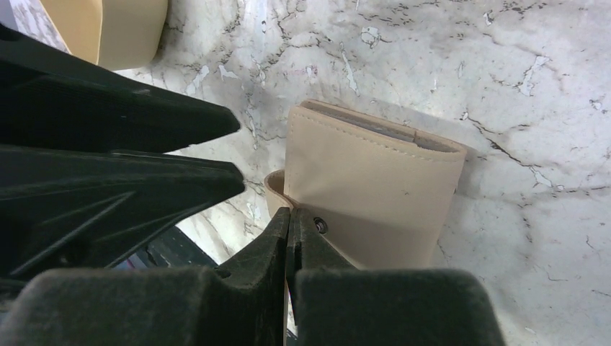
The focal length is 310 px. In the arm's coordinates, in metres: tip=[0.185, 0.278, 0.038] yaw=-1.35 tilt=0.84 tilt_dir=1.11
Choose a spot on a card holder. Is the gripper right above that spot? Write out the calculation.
Card holder: pixel (369, 173)
Where the gripper would land: (327, 194)
Offset right in the picture: about 0.035 m
Offset up in the picture: about 0.028 m
Picture right, in the arm's axes = (cos(yaw), sin(yaw)) = (cos(-1.35), sin(-1.35)) = (0.219, -0.976)
Picture up, in the arm's axes = (-sin(yaw), cos(yaw)) = (0.976, 0.219)
Move = offset right * picture right + offset up * picture up = 0.035 * (0.219, -0.976) + 0.028 * (0.976, 0.219) = (0.035, -0.028) m
New position = tip + move = (0.185, 0.278) + (0.035, -0.028) = (0.220, 0.250) m
Distance to move = sqrt(0.035^2 + (-0.028)^2) = 0.045 m
Lined up (within 0.02 m)? 0.045 >= 0.02, so no
